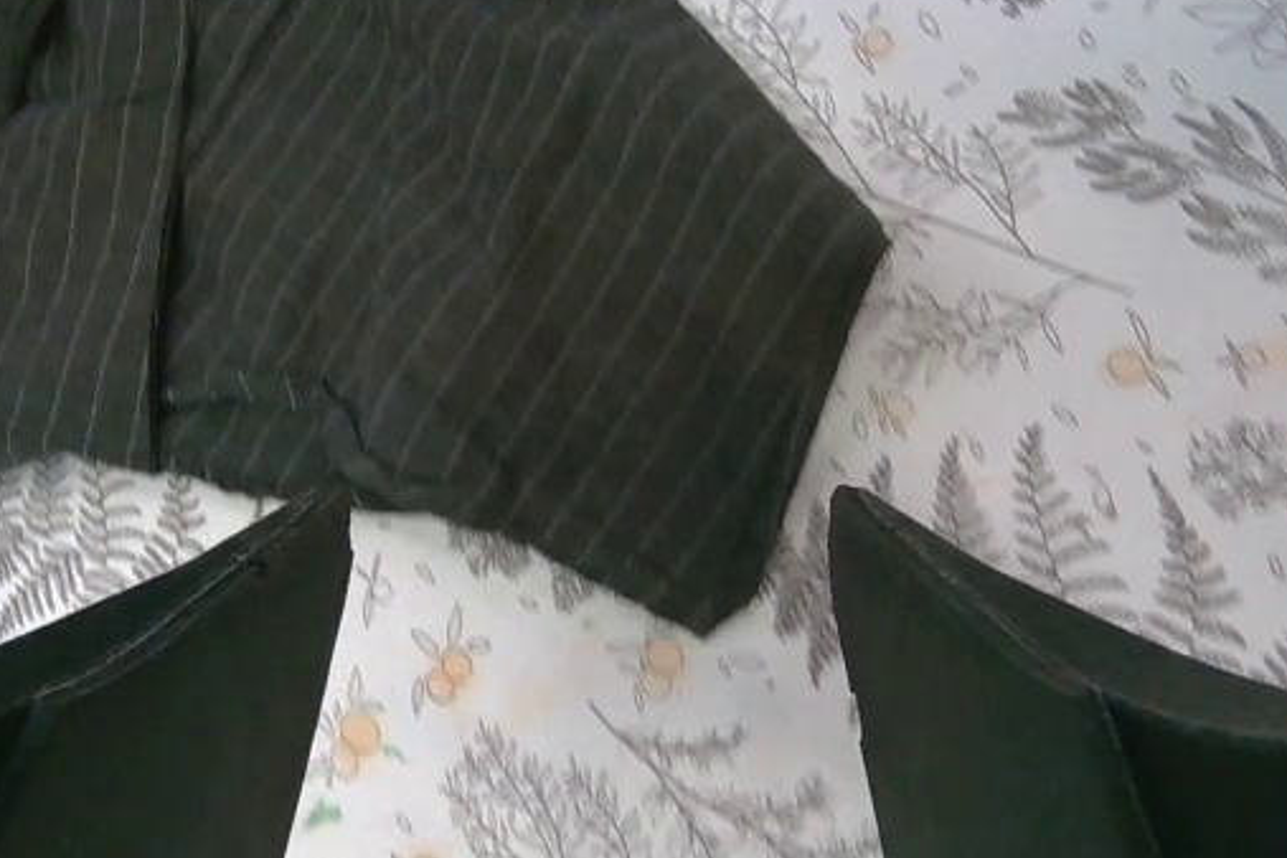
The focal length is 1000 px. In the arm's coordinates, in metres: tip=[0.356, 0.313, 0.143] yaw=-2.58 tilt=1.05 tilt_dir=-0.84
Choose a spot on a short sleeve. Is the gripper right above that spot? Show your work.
Short sleeve: at (747, 346)
Spot straight below the gripper: (716, 520)
Gap right in the image ~ 0.011 m
Gap up in the image ~ 0.043 m
Image right, in the arm's axes = (cos(yaw), sin(yaw)) = (cos(-2.58), sin(-2.58)) = (-0.846, -0.533)
Image up, in the arm's axes = (-sin(yaw), cos(yaw)) = (0.533, -0.846)
Move = gap right * image right + gap up * image up = 0.011 * (-0.846, -0.533) + 0.043 * (0.533, -0.846) = (0.014, -0.042) m
New position = tip + move = (0.356, 0.313) + (0.014, -0.042) = (0.370, 0.271) m
Length of the move = sqrt(0.014**2 + (-0.042)**2) = 0.044 m
Lined up (within 0.02 m)? 0.044 >= 0.02, so no
